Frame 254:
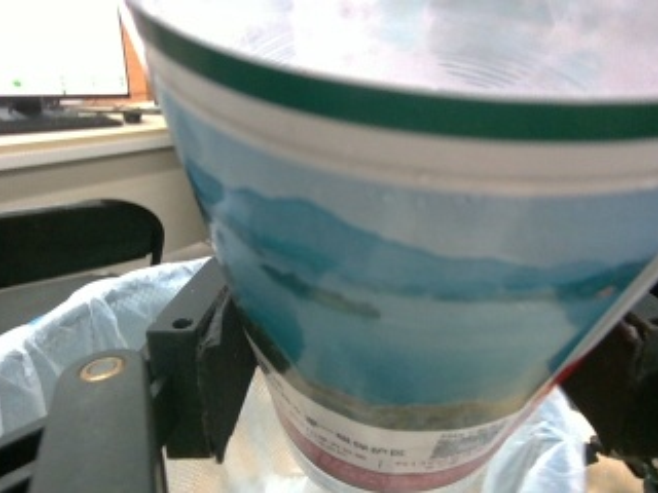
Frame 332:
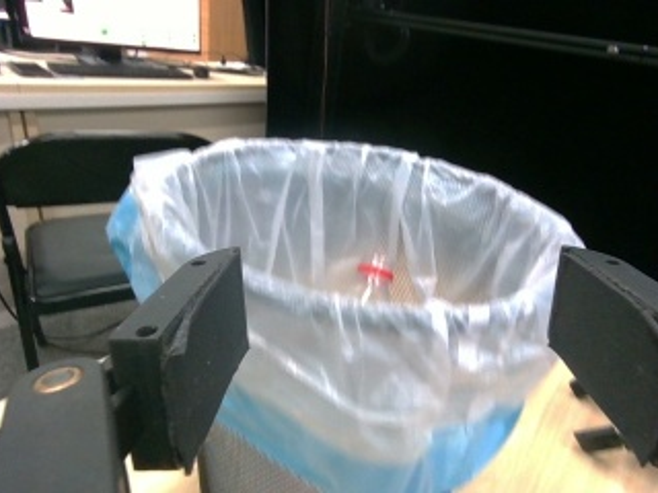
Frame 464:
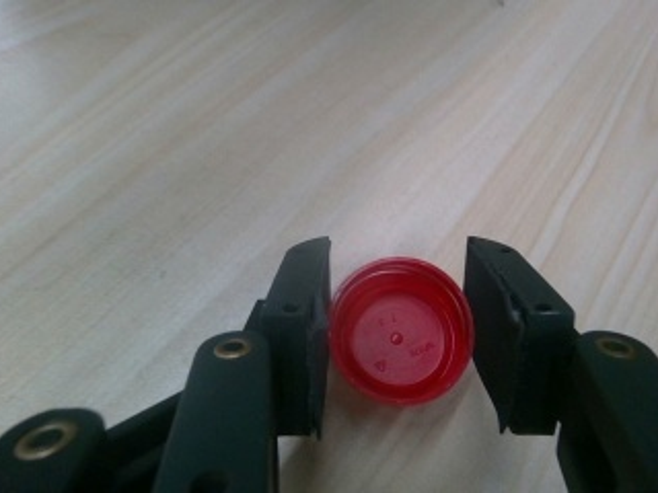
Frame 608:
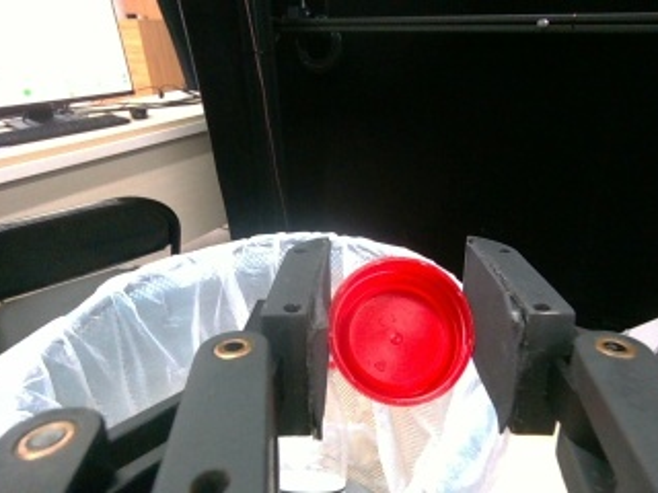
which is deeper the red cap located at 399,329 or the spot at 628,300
The spot at 628,300.

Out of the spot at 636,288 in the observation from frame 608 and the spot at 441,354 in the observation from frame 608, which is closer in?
The spot at 441,354 in the observation from frame 608.

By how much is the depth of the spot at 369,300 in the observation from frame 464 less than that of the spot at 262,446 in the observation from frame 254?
8.6in.

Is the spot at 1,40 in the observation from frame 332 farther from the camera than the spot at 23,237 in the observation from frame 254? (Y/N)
Y.

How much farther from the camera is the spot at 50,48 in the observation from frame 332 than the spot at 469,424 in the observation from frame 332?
Approximately 54.2in.

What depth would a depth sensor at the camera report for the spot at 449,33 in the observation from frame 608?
Approximately 47.1in.

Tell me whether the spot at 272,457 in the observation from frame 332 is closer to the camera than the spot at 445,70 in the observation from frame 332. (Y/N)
Y.

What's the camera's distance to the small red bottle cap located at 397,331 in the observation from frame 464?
Approximately 3.5in.

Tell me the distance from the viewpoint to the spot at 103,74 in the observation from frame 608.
Approximately 67.6in.

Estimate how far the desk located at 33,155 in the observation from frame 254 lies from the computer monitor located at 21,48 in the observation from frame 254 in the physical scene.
Approximately 16.6in.

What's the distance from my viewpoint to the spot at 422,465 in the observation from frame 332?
Approximately 7.3in.

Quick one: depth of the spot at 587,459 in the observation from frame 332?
Approximately 17.3in.

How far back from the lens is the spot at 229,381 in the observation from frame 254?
Approximately 3.2in.

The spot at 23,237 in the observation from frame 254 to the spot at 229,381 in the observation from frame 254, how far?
Approximately 34.5in.

